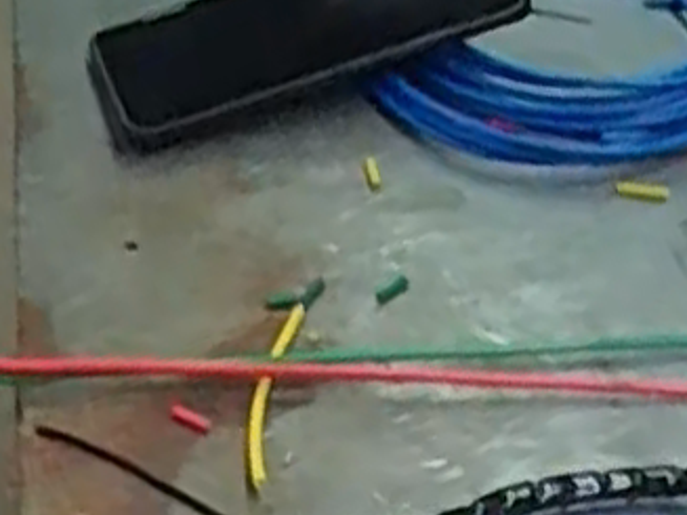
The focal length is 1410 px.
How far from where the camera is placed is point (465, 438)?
0.443m

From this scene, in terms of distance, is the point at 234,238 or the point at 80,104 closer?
the point at 234,238

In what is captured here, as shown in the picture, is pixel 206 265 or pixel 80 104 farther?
pixel 80 104

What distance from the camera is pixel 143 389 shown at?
0.443 meters

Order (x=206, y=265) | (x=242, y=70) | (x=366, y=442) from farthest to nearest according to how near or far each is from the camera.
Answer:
(x=242, y=70)
(x=206, y=265)
(x=366, y=442)

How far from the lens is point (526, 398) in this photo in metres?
0.454

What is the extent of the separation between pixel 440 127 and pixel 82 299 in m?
0.160

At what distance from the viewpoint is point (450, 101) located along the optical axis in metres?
0.546

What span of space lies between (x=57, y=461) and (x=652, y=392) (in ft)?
0.623

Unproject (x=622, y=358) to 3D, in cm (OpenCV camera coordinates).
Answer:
(9.1, 3.3, 46.7)

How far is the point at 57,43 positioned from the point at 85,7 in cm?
2.4

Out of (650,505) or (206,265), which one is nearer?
(650,505)

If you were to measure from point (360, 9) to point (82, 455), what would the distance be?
228 mm

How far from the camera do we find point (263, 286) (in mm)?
482

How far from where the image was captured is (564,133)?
1.777 feet

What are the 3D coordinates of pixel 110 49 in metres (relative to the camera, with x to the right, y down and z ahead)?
(-0.093, -0.083, 0.563)

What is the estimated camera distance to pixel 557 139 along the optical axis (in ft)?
1.774

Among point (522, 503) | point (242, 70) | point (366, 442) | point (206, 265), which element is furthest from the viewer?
point (242, 70)

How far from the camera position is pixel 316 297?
47.9 centimetres

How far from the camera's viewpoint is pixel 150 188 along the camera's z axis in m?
0.511

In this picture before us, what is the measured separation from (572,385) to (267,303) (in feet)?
0.341

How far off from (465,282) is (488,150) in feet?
0.228

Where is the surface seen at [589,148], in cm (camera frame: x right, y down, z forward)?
(9.3, -4.1, 54.0)
